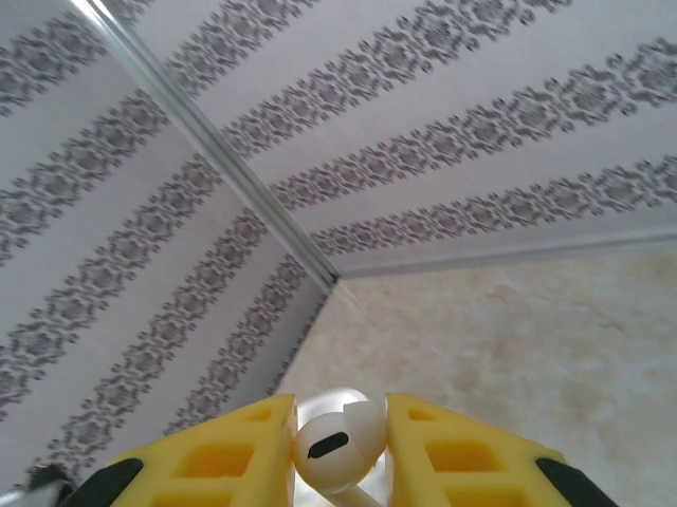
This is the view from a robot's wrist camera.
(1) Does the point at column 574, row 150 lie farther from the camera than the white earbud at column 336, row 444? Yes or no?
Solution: Yes
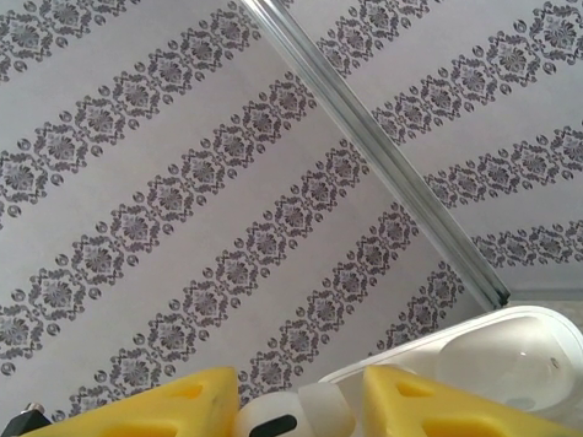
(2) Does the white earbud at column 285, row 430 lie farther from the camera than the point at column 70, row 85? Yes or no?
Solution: No
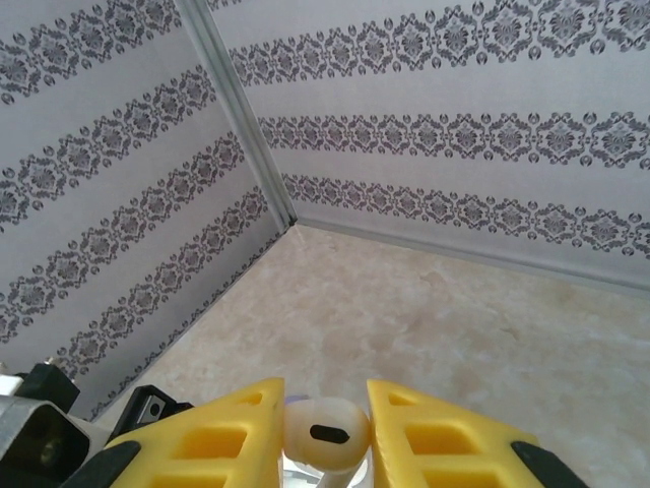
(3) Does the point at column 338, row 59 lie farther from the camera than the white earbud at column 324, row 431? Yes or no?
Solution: Yes
